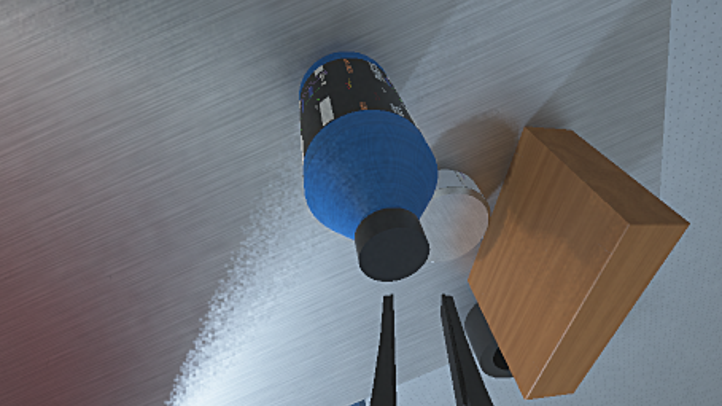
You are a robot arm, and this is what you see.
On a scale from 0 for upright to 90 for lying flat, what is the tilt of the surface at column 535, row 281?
0 deg
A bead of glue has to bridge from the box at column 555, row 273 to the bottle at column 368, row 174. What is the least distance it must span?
0.123 meters
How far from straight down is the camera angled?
38 deg
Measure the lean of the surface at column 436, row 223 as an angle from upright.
90 deg
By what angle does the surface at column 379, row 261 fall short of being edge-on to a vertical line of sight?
90 deg
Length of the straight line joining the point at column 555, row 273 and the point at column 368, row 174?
0.200 meters
